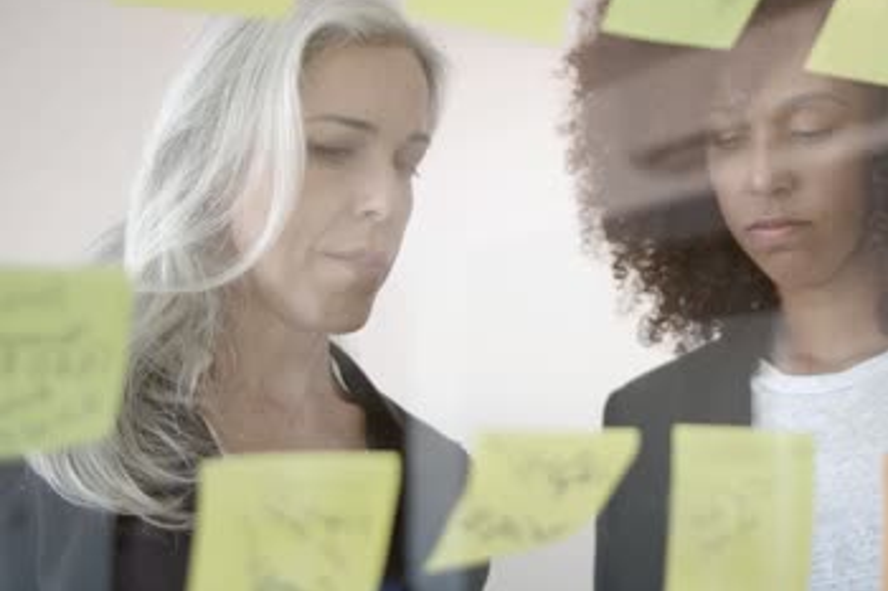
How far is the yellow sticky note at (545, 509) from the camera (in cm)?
68.4
